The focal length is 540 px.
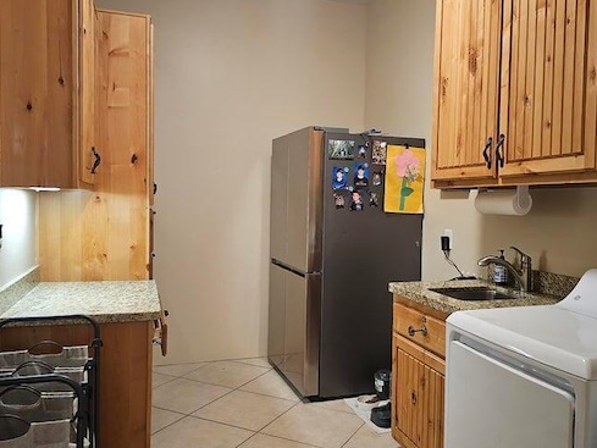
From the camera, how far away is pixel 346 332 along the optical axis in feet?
11.1

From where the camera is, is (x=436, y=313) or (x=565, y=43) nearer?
(x=565, y=43)

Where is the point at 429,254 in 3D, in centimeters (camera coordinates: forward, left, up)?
(342, -84, -20)

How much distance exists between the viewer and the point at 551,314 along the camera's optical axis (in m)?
1.80

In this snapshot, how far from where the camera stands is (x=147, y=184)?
301 cm

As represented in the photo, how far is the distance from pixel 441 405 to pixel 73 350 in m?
1.44

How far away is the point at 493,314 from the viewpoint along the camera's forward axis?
5.75ft

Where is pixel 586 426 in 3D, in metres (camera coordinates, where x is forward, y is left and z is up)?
(1.25, -0.69, -0.49)

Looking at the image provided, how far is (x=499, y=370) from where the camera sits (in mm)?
1547

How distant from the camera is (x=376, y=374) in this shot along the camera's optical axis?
3.38 metres

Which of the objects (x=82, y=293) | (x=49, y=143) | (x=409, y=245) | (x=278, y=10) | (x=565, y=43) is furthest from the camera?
(x=278, y=10)

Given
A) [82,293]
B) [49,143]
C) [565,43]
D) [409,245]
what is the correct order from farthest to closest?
[409,245], [82,293], [49,143], [565,43]

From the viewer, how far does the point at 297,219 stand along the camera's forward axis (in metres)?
3.51

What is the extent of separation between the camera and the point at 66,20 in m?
2.08

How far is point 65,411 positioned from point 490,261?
1.85 m

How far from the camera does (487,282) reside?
2.65 metres

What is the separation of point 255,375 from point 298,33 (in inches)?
105

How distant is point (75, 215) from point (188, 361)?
1.67 metres

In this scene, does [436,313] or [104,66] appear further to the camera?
[104,66]

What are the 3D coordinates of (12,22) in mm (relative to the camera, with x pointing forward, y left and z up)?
(2018, 1032, 729)

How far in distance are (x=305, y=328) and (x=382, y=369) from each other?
591 millimetres

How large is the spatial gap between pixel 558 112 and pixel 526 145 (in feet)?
0.66

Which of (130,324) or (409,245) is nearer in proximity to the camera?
(130,324)
